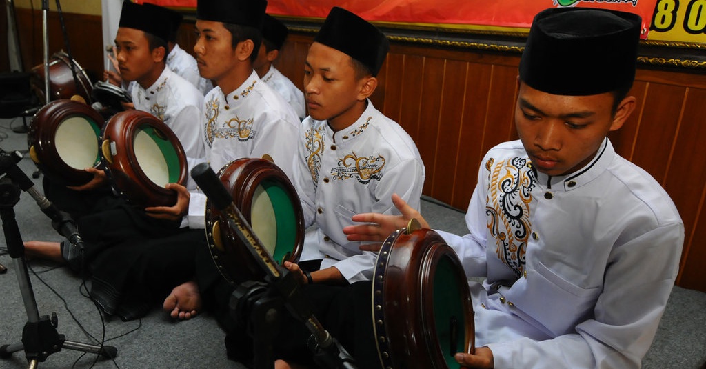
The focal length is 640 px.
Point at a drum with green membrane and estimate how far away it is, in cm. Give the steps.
Location: (274, 220)
Opposite edges: (265, 180), (283, 261)
Apparent size = sqrt((283 - 265)^2 + (261 - 180)^2) = 83 px
True size: about 22.8 cm
Distance from the camera = focal length * true size / apparent size = 640 * 22.8 / 83 = 175.8 cm
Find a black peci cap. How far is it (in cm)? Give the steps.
Location: (580, 52)
Opposite edges: (520, 61), (638, 41)
Apparent size = sqrt((638 - 520)^2 + (61 - 41)^2) = 120 px
True size: about 24.2 cm
Distance from the camera = focal length * true size / apparent size = 640 * 24.2 / 120 = 129.1 cm
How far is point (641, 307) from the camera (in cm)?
133.4
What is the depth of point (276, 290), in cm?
108.6
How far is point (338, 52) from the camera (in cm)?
189.9
